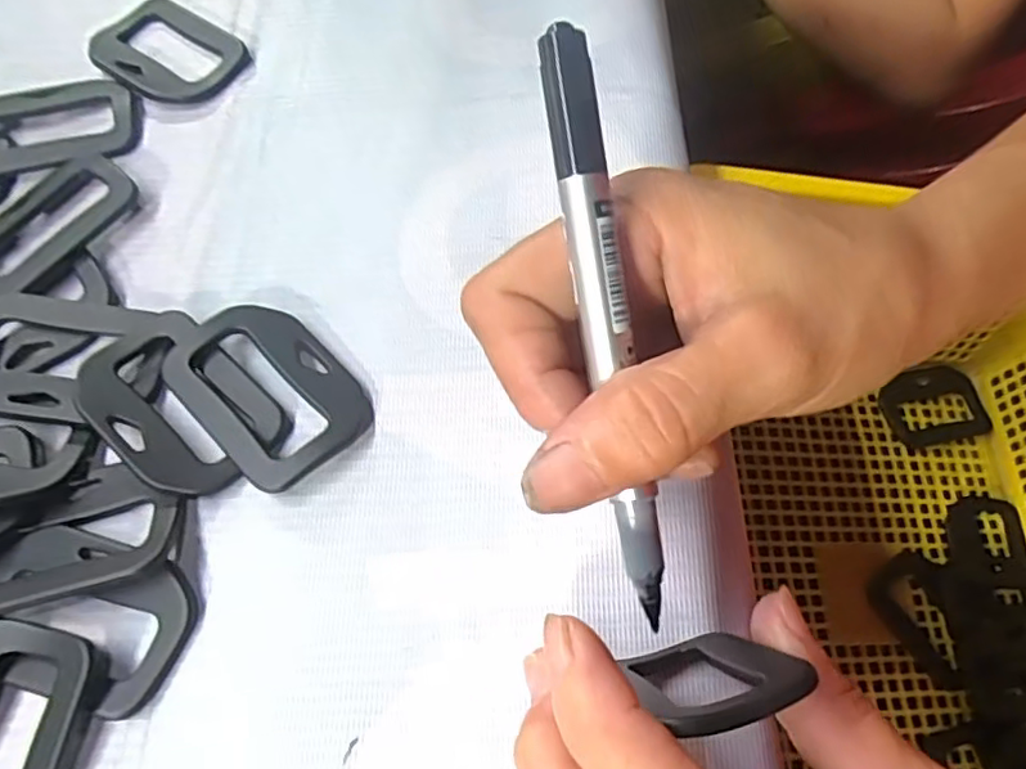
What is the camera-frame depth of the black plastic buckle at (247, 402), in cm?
22.2
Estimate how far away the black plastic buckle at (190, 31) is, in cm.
28.5
